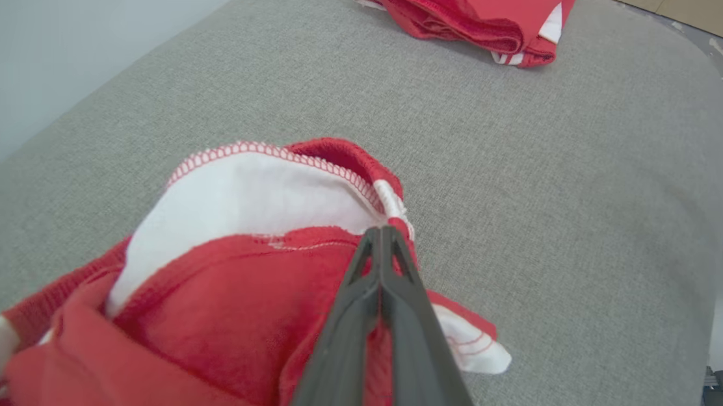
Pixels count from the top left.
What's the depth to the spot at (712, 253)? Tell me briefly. About 18.0 centimeters from the camera.
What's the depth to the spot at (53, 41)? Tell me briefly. About 34.8 centimeters from the camera.
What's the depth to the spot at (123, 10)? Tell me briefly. About 38.9 centimeters from the camera.
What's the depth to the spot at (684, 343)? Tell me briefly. About 15.2 centimeters from the camera.
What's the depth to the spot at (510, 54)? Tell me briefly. About 23.5 centimeters from the camera.
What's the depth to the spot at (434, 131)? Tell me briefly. About 21.3 centimeters from the camera.
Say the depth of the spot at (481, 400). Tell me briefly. Depth: 13.5 centimeters.
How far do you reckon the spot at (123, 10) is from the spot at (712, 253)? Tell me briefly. Looks like 60.6 centimeters.
